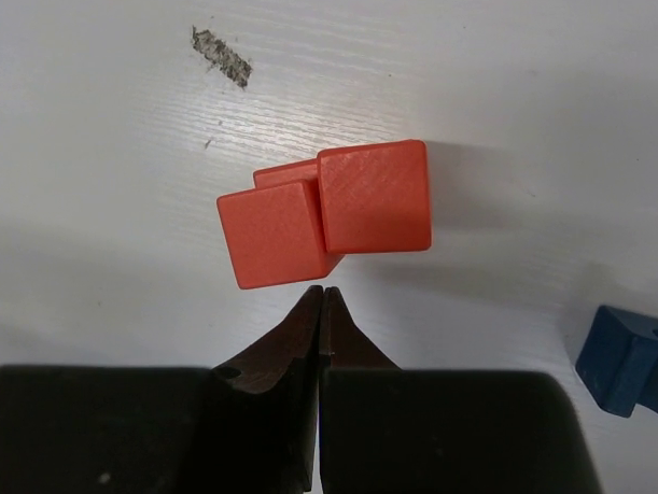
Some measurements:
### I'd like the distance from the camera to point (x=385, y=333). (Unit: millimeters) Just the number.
186

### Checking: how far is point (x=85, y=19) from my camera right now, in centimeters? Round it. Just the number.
18

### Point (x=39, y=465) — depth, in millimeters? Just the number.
30

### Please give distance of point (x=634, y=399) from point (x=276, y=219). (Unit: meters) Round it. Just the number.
0.13

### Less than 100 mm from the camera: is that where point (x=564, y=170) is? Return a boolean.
false

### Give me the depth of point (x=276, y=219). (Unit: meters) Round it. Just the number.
0.12

